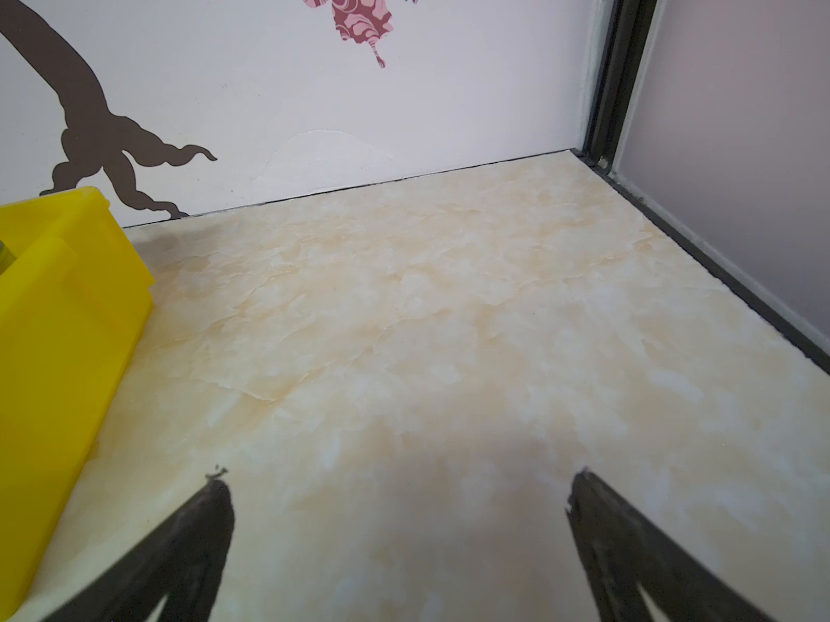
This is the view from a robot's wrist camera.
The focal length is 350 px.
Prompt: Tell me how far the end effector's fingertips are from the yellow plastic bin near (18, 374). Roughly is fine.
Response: Around 20 centimetres

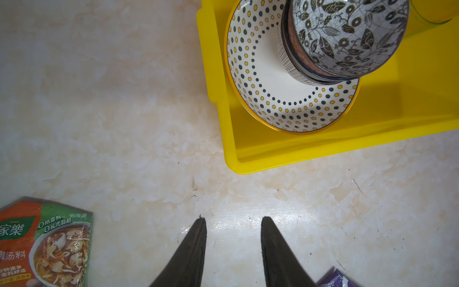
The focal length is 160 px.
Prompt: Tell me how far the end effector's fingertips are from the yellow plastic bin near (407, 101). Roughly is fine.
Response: Around 40 centimetres

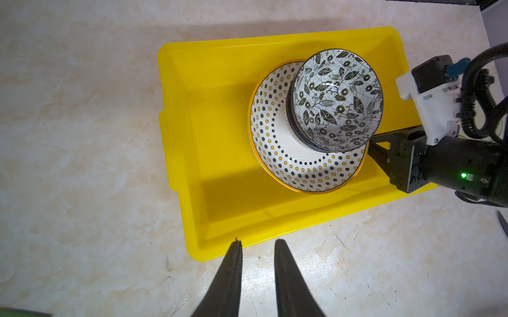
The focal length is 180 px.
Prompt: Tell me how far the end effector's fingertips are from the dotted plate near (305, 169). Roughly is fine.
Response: Around 20 centimetres

